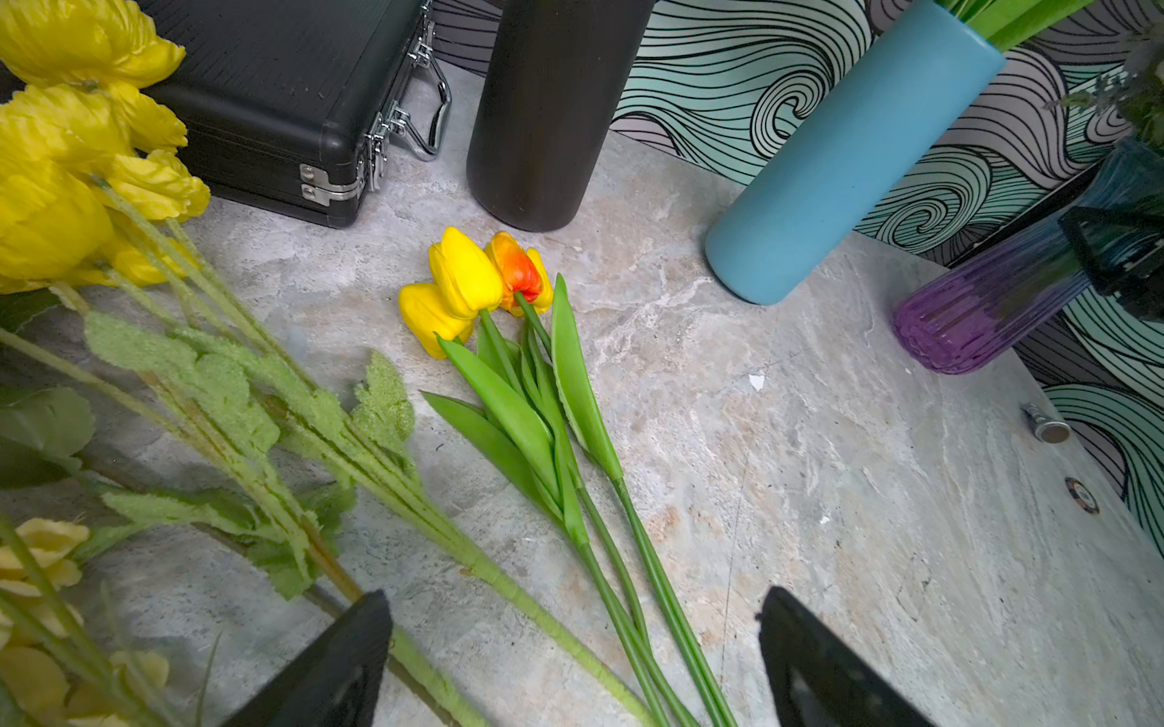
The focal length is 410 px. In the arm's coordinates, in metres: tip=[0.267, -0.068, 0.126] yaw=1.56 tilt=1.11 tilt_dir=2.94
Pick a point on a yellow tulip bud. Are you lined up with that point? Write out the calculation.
Yellow tulip bud: at (426, 314)
Spot straight below the gripper: (480, 640)
Error right in the image ≈ -0.056 m
Error up in the image ≈ 0.146 m
Image right, in the arm's axes = (cos(yaw), sin(yaw)) = (cos(1.56), sin(1.56)) = (0.011, 1.000)
Image up, in the arm's axes = (-sin(yaw), cos(yaw)) = (-1.000, 0.011)
Move = error right * image right + error up * image up = -0.056 * (0.011, 1.000) + 0.146 * (-1.000, 0.011) = (-0.147, -0.054) m
Goal = tip + move = (0.267, -0.068) + (-0.147, -0.054) = (0.120, -0.122) m
Distance to move = sqrt((-0.147)^2 + (-0.054)^2) = 0.157 m
Lined up (within 0.02 m)? 0.157 >= 0.02, so no
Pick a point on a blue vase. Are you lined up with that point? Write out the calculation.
Blue vase: at (927, 66)
Spot straight below the gripper: (480, 640)
Error right in the image ≈ 0.217 m
Error up in the image ≈ 0.287 m
Image right, in the arm's axes = (cos(yaw), sin(yaw)) = (cos(1.56), sin(1.56)) = (0.011, 1.000)
Image up, in the arm's axes = (-sin(yaw), cos(yaw)) = (-1.000, 0.011)
Move = error right * image right + error up * image up = 0.217 * (0.011, 1.000) + 0.287 * (-1.000, 0.011) = (-0.285, 0.220) m
Goal = tip + move = (0.267, -0.068) + (-0.285, 0.220) = (-0.018, 0.152) m
Distance to move = sqrt((-0.285)^2 + 0.220^2) = 0.360 m
Lined up (within 0.02 m)? 0.360 >= 0.02, so no
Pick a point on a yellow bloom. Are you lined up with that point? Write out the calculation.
Yellow bloom: at (103, 43)
Spot straight below the gripper: (480, 640)
Error right in the image ≈ -0.196 m
Error up in the image ≈ 0.189 m
Image right, in the arm's axes = (cos(yaw), sin(yaw)) = (cos(1.56), sin(1.56)) = (0.011, 1.000)
Image up, in the arm's axes = (-sin(yaw), cos(yaw)) = (-1.000, 0.011)
Move = error right * image right + error up * image up = -0.196 * (0.011, 1.000) + 0.189 * (-1.000, 0.011) = (-0.191, -0.194) m
Goal = tip + move = (0.267, -0.068) + (-0.191, -0.194) = (0.076, -0.262) m
Distance to move = sqrt((-0.191)^2 + (-0.194)^2) = 0.272 m
Lined up (within 0.02 m)? 0.272 >= 0.02, so no
